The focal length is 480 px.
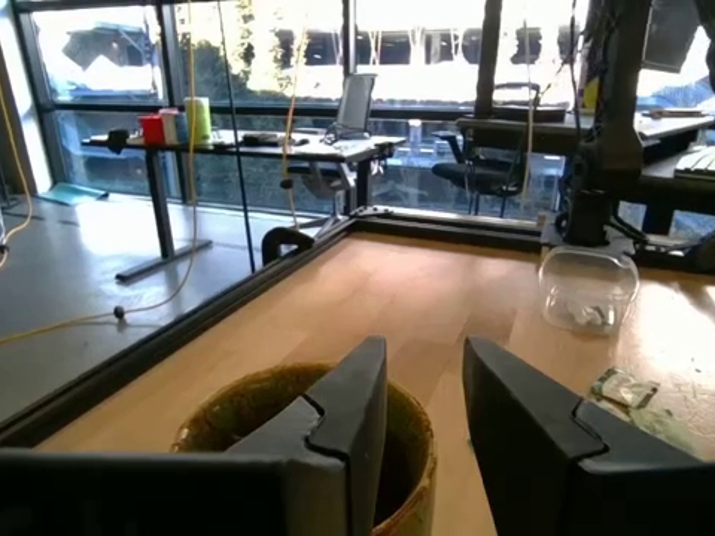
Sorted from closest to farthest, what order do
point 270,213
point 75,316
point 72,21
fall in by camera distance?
point 75,316, point 270,213, point 72,21

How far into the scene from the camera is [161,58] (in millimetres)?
3111

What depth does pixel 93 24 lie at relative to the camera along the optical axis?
3.229m

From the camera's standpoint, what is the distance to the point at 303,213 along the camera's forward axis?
238.9cm

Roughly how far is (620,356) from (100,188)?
399.1 cm

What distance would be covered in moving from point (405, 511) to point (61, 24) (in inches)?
163.65

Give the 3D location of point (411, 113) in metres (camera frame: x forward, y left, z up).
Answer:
(2.458, -0.278, 0.785)

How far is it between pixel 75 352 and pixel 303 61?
5.874ft

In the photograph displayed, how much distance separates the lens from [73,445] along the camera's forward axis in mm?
334

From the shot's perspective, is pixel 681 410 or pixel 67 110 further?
pixel 67 110

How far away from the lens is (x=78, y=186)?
148.55 inches

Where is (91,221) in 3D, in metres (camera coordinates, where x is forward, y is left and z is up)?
(3.340, 1.828, 0.322)

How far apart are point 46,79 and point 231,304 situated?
3.963 metres

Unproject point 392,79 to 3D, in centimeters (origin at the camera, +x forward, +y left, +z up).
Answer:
(248.7, -18.1, 97.0)

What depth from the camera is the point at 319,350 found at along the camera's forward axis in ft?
1.475

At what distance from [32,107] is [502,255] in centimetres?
404.0

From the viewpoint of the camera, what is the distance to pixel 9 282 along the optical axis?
2428 mm

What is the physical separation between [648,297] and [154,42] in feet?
11.045

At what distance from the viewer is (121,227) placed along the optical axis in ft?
10.489

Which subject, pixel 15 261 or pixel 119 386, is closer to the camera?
pixel 119 386

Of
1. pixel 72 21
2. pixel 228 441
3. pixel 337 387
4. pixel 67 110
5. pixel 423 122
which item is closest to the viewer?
pixel 337 387

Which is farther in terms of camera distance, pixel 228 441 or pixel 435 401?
pixel 435 401

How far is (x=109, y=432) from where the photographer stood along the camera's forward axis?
13.63 inches
